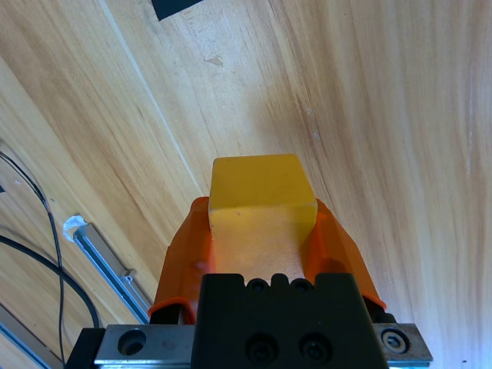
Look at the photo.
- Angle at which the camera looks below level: 61 deg
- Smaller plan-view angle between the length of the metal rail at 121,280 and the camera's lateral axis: 69 deg
